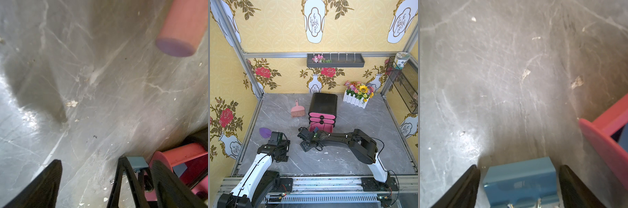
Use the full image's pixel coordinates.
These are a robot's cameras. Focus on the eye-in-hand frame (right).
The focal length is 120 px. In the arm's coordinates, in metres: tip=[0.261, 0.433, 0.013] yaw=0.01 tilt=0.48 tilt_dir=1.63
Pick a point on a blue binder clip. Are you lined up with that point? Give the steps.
Blue binder clip: at (520, 181)
Going straight down, the gripper lands at: (517, 171)
Offset right in the image ≈ 0.002 m
Offset up in the image ≈ 0.000 m
Image right, in the arm's axes = (cos(yaw), sin(yaw)) = (cos(0.01), sin(0.01)) = (1.000, 0.010)
Image up, in the arm's axes = (-sin(yaw), cos(yaw)) = (-0.010, 1.000)
Move = offset right × image right + offset up × image up = 0.002 × (1.000, 0.010) + 0.000 × (-0.010, 1.000) = (0.002, 0.000) m
Target = tip + move = (0.261, 0.433) + (0.002, 0.000) = (0.263, 0.433) m
Distance to move = √(0.002² + 0.000²) = 0.002 m
Lined up (within 0.02 m)? 0.002 < 0.02, so yes
